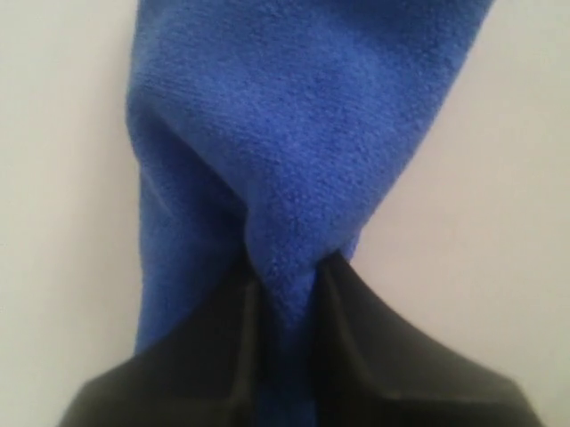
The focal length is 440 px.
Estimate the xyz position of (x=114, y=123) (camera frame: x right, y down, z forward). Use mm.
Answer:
(-59, -25, 154)

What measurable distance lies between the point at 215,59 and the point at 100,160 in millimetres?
77

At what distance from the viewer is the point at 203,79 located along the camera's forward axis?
0.10 m

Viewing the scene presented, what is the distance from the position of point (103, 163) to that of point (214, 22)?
7.8 cm

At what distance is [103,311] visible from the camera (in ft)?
0.53

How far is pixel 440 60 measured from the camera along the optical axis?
0.338 ft

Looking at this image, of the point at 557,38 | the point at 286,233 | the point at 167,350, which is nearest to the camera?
the point at 167,350

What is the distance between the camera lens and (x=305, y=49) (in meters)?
0.10

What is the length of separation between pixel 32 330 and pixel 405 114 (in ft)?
0.50

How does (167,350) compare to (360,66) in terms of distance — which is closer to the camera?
(167,350)

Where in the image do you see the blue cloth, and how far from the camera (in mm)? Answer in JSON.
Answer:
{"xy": [294, 178], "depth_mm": 97}

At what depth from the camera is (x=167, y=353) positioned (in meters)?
0.07

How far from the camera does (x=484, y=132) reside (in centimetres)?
14.3

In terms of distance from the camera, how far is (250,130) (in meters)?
0.10

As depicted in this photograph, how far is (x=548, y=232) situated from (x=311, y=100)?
98 millimetres

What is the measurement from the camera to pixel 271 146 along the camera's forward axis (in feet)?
0.32

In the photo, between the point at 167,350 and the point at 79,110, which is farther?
the point at 79,110

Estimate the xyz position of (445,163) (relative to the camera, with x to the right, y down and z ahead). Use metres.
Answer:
(0.054, -0.010, 0.145)
